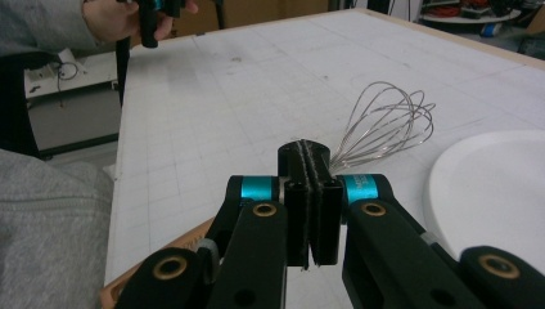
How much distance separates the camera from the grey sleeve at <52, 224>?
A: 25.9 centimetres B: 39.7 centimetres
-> A
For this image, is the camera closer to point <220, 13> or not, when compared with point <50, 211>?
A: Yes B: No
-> B
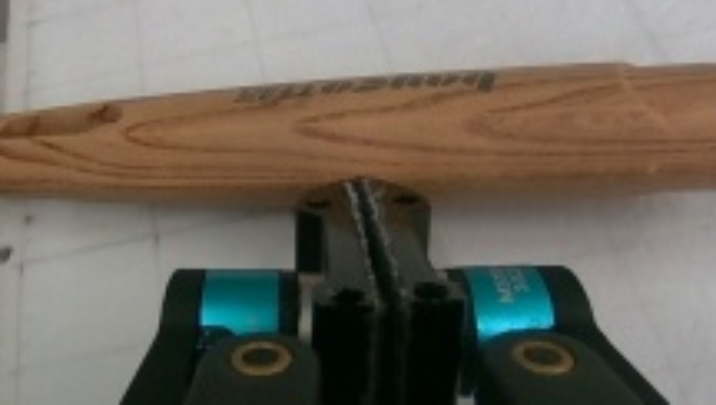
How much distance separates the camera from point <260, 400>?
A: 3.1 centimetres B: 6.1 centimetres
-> B
